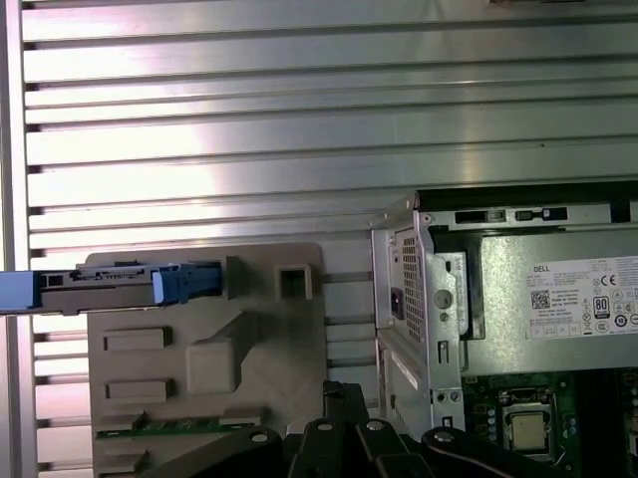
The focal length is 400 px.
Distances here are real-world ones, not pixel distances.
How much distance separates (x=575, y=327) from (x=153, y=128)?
14.67 inches

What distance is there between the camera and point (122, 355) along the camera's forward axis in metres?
0.355

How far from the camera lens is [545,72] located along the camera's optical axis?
0.382 m

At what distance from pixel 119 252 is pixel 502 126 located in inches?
15.12

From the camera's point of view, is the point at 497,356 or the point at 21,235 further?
the point at 21,235

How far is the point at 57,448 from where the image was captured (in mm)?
361

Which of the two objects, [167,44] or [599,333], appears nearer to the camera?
[599,333]

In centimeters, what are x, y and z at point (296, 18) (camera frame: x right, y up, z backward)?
(-2.2, 21.8, -37.8)

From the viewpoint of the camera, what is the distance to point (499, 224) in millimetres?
206

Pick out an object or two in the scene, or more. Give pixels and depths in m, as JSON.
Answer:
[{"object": "disk", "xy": [101, 284], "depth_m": 0.214}]

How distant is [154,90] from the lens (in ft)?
1.229

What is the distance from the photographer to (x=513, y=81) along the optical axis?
38.1 cm

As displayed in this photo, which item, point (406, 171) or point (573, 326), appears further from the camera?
point (406, 171)

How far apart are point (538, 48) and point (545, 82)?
0.112ft

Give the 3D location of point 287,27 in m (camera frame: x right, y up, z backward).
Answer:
(-0.031, 0.209, -0.378)

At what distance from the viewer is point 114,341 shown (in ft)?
1.147

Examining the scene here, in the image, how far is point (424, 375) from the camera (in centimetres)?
20.4

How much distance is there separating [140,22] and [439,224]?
355mm
